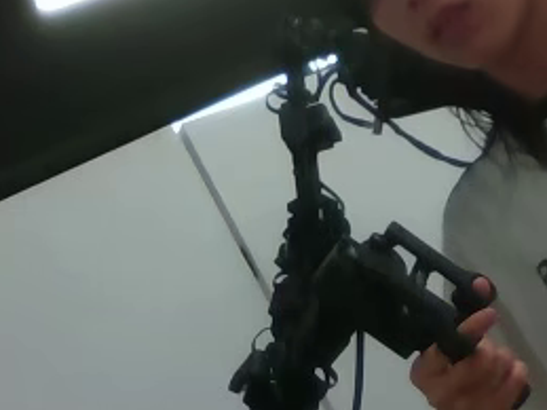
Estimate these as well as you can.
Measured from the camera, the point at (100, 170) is 5.3 ft away.
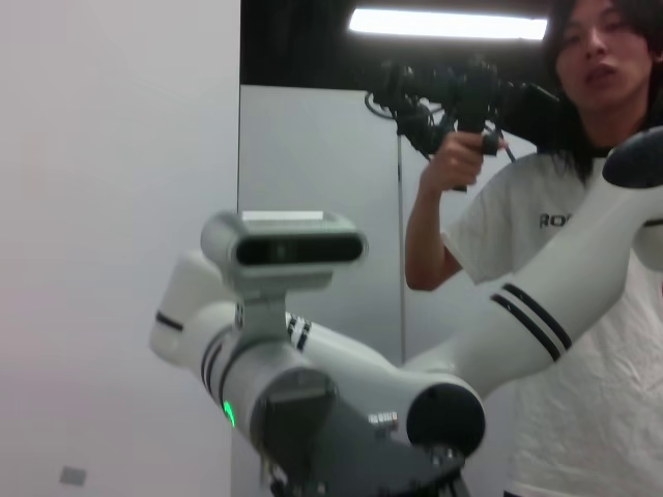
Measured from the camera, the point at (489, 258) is 3.6 ft away.
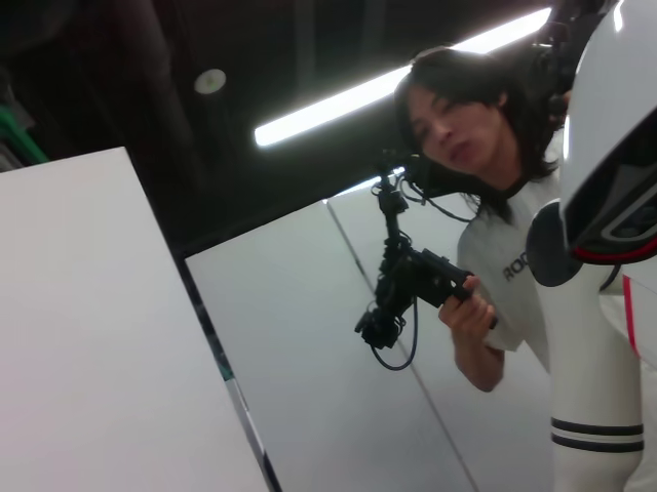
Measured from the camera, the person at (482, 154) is 3.3 ft away.
